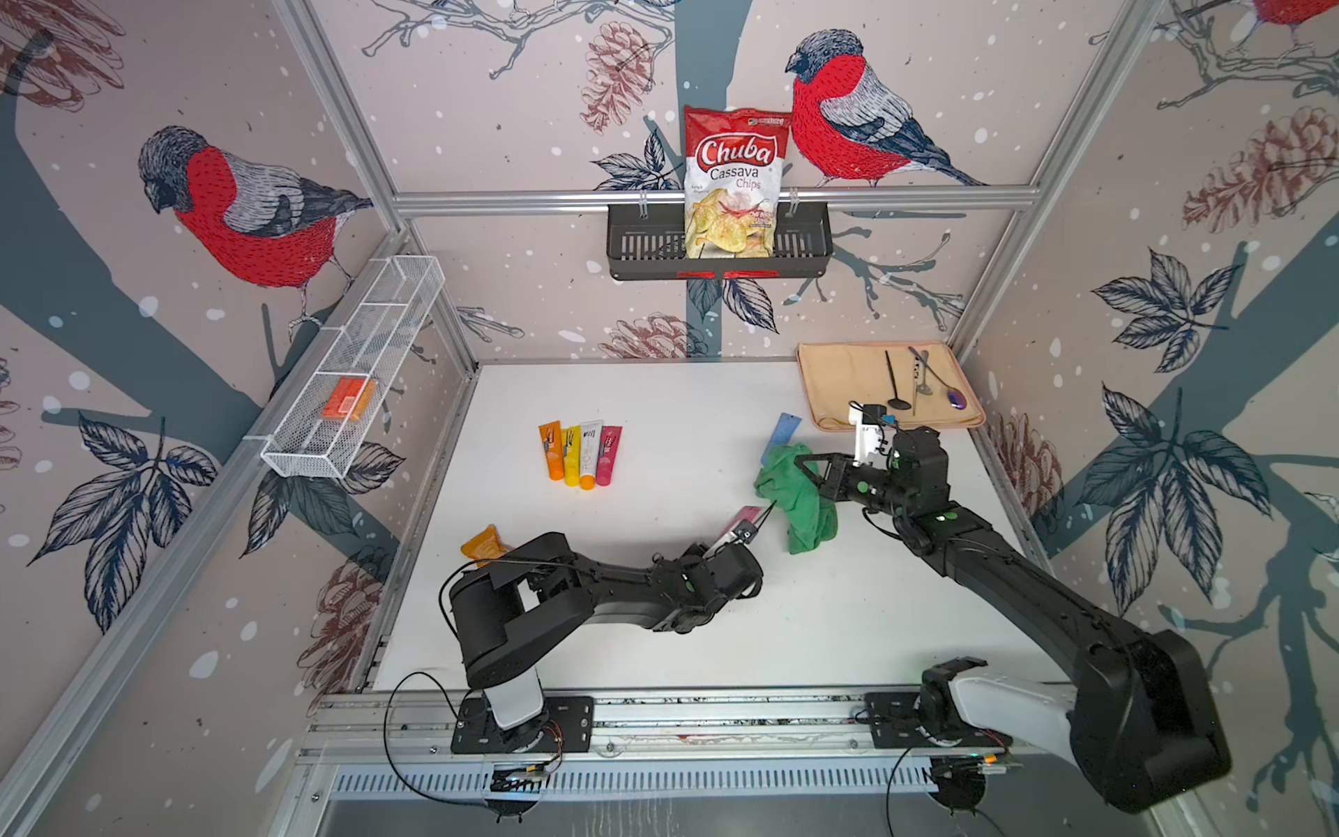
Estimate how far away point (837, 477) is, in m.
0.72
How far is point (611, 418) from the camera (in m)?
1.12
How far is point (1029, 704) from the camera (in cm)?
52.9
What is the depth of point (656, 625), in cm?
61.0
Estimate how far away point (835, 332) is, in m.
1.24
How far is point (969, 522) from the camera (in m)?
0.62
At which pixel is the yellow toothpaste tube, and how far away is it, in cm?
(571, 436), 108.2 cm
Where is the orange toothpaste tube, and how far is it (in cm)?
(551, 434), 108.7 cm
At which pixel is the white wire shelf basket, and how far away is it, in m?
(392, 298), 0.912 m
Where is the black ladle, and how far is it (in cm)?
(897, 403), 114.2 cm
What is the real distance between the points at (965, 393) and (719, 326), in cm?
58.4
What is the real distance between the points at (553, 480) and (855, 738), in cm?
67.1
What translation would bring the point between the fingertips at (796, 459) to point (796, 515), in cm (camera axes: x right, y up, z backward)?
0.1, -9.1, 0.0
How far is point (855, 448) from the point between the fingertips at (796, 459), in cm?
10.8
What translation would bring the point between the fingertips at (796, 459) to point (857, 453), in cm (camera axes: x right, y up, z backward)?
7.0, 1.7, 8.5
